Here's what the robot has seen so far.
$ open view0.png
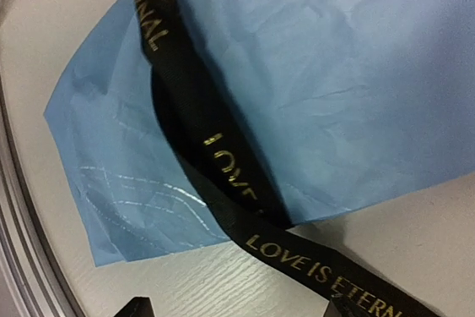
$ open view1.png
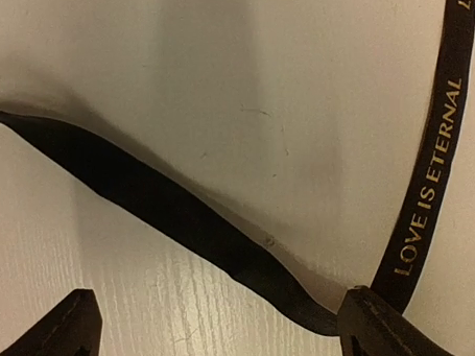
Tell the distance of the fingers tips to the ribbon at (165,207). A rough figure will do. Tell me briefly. Roughly 0.08m.
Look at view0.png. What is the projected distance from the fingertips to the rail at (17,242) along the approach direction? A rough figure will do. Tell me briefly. Approx. 0.11m.
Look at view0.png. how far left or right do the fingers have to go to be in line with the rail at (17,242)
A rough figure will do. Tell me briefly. Approximately 0.23m to the left.
